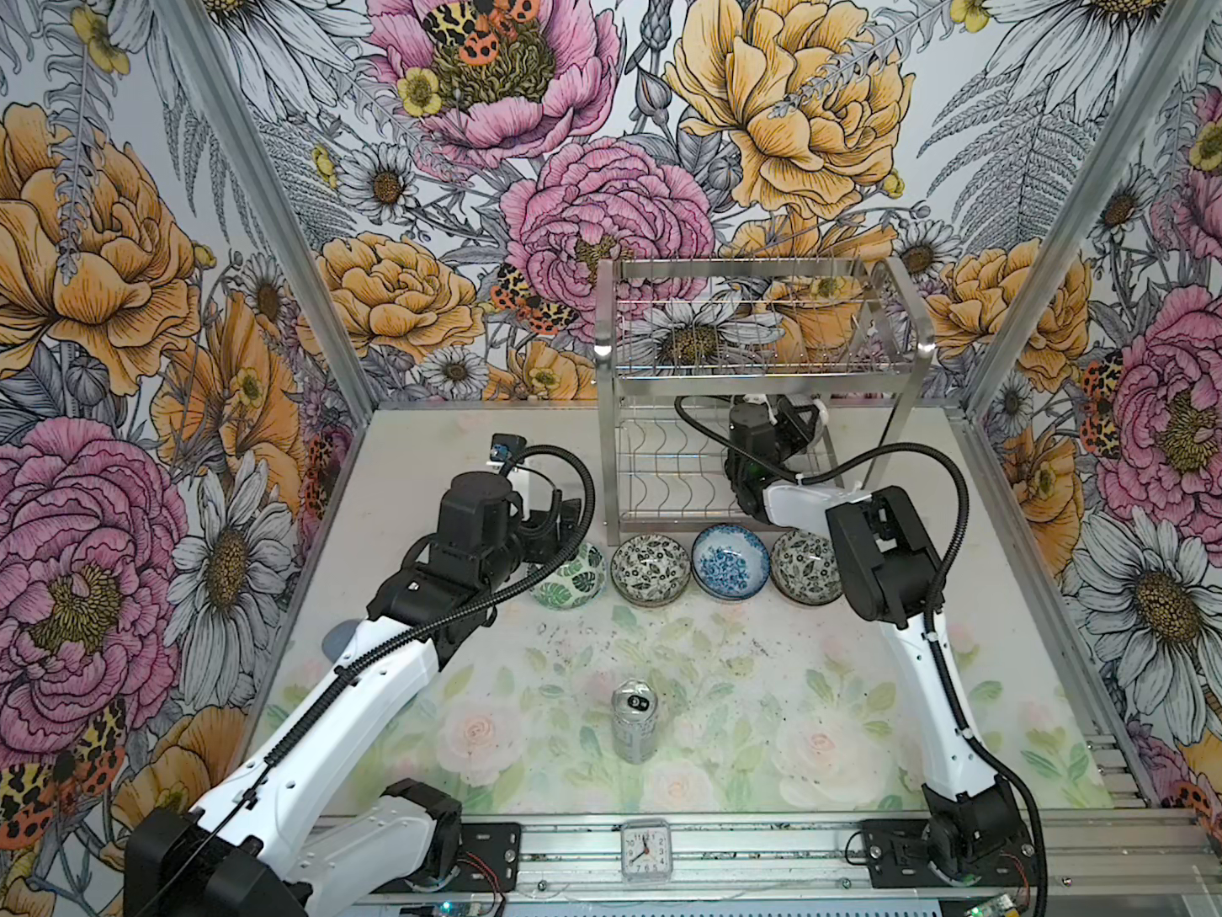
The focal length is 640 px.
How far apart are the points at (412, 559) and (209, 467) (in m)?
0.414
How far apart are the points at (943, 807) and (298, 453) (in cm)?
101.8
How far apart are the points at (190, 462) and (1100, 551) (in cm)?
125.6
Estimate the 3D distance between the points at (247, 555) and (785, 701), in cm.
77.5
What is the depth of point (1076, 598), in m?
1.004
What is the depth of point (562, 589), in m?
0.966
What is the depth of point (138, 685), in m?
0.707
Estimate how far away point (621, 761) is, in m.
0.819
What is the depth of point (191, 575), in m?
0.789
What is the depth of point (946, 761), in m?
0.663
